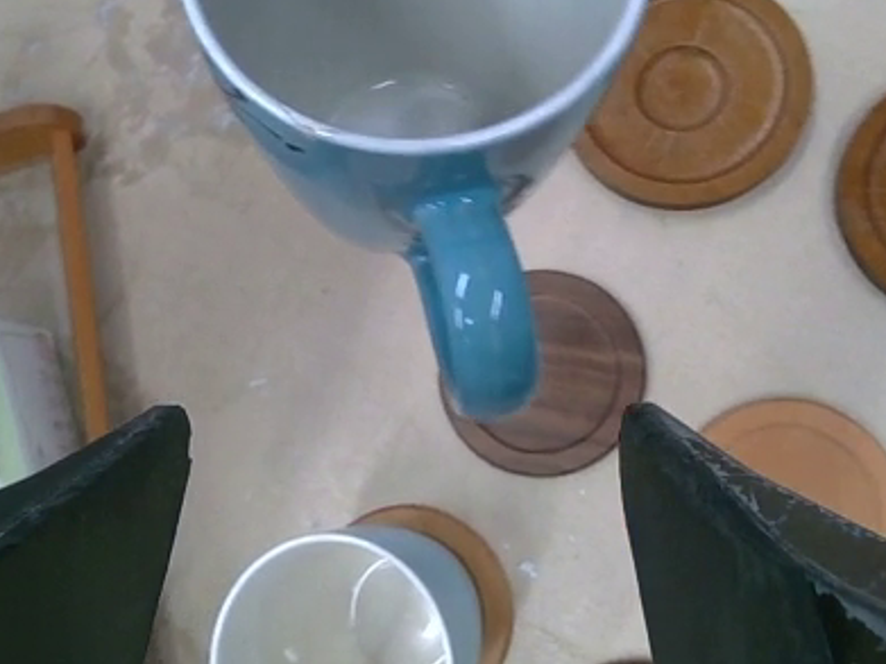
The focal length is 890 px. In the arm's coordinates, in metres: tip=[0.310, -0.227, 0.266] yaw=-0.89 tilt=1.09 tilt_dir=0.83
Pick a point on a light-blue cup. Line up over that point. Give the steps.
Light-blue cup: at (411, 71)
Going straight down, the gripper lands at: (577, 463)
Gap right in the picture: about -0.017 m
Gap up in the picture: about 0.093 m
Picture right, in the arm's axes = (cos(yaw), sin(yaw)) = (cos(-0.89), sin(-0.89)) = (0.629, -0.777)
Picture up, in the arm's axes = (-sin(yaw), cos(yaw)) = (0.777, 0.629)
Move = gap right * picture right + gap up * picture up = -0.017 * (0.629, -0.777) + 0.093 * (0.777, 0.629) = (0.062, 0.072) m
Target = tip + move = (0.310, -0.227) + (0.062, 0.072) = (0.372, -0.155) m
Length of the move = sqrt(0.062^2 + 0.072^2) = 0.095 m
Lined up already (within 0.02 m)? 0.095 >= 0.02, so no
